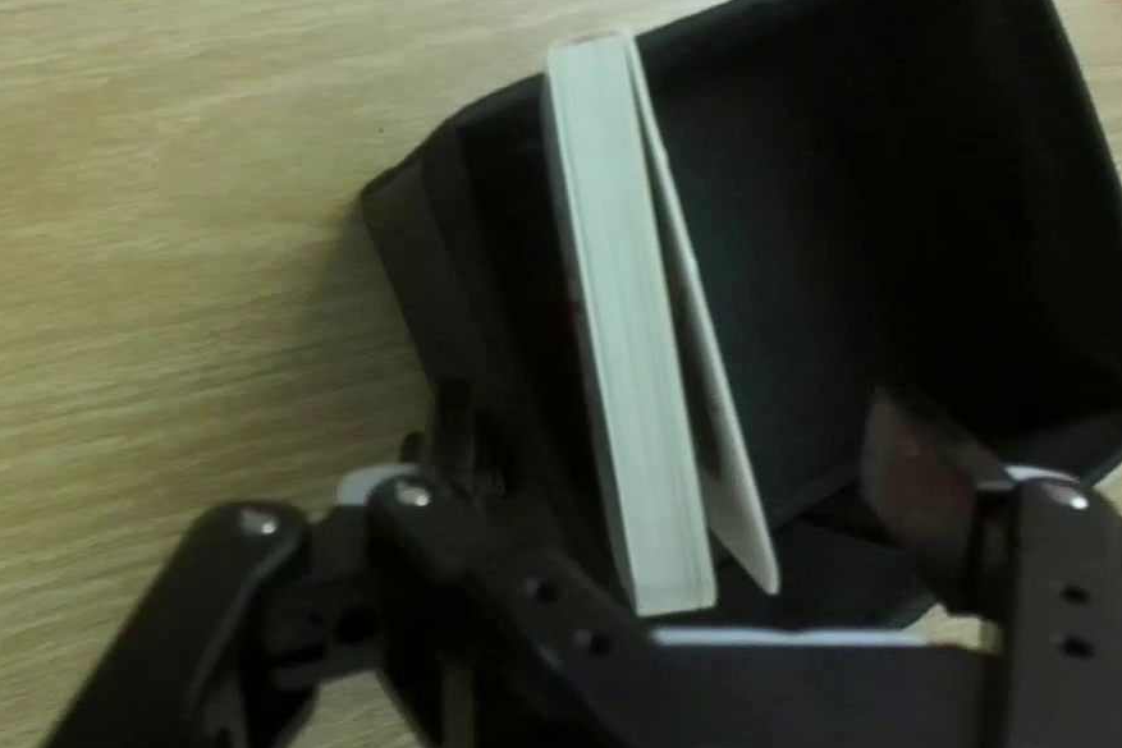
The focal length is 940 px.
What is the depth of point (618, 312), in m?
0.14
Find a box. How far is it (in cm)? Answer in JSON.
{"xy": [912, 233], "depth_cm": 27.8}
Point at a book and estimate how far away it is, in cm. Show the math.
Pixel: (668, 444)
Edge pixels: (557, 45), (708, 606)
Span in the image = √((708 − 557)² + (606 − 45)²) = 581 px
True span ≈ 8.5 cm
Depth = focal length × true span ÷ span in the image = 940 × 8.5 ÷ 581 = 13.8 cm
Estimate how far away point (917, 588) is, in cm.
21.8
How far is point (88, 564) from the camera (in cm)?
20.7
